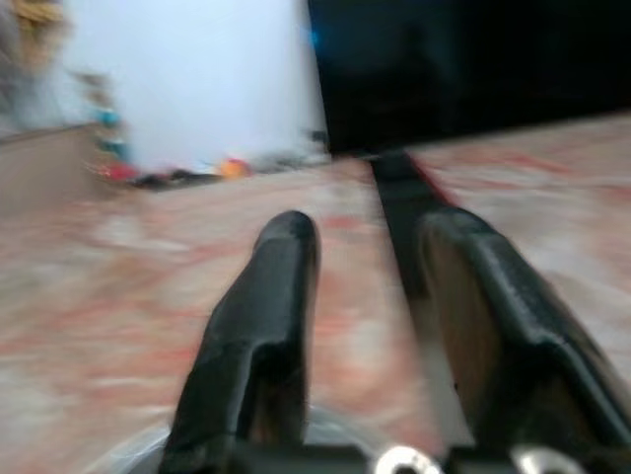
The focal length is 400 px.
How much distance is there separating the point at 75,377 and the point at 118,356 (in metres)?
0.036

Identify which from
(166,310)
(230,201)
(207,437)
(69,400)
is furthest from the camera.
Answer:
(230,201)

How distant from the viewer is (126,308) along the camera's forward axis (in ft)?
1.484

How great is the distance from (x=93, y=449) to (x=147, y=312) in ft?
0.628

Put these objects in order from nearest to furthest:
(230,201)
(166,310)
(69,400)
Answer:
(69,400) → (166,310) → (230,201)

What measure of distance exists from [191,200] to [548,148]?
0.774 m

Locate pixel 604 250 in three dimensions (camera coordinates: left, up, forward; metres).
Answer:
(-0.270, -0.015, 0.368)

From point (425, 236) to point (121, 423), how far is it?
10.60 inches

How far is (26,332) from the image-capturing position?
0.440 m

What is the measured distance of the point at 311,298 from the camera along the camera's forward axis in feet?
0.222

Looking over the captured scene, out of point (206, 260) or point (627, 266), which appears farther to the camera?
point (206, 260)

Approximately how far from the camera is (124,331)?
1.320 feet

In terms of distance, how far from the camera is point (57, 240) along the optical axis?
0.835 m

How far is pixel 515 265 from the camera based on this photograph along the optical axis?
0.223ft

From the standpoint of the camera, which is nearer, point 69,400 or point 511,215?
point 69,400

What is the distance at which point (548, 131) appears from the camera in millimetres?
891

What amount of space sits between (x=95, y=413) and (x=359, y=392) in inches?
7.56

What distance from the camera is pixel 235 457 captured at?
53mm

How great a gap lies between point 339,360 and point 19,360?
0.315 m

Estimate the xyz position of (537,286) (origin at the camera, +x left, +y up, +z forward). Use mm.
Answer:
(-37, -9, 65)

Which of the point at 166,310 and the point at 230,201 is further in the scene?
the point at 230,201

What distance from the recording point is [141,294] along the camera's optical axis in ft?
1.575

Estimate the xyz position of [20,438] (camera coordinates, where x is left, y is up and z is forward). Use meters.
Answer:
(0.204, -0.142, 0.277)
